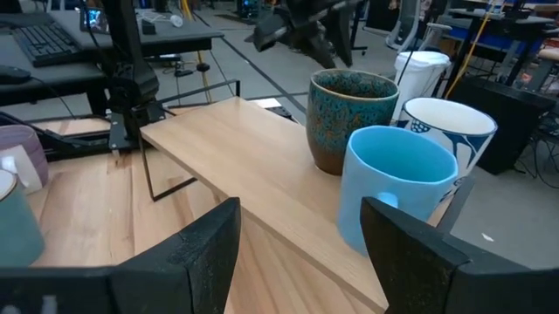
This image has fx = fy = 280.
(1) Q: in the gripper's frame, how should the end effector translate to align with the teal patterned pot seen at (336, 107)? No need to be exact. Write numbers in words.
Solution: Two inches right and zero inches up.
(2) Left or right: where is the blue-patterned white mug seen at (441, 119) relative to the jaws?
Solution: Right.
(3) what is distance of the blue-patterned white mug seen at (441, 119) to the camera
No need to be exact. Write numbers in words.
Solution: Eleven inches.
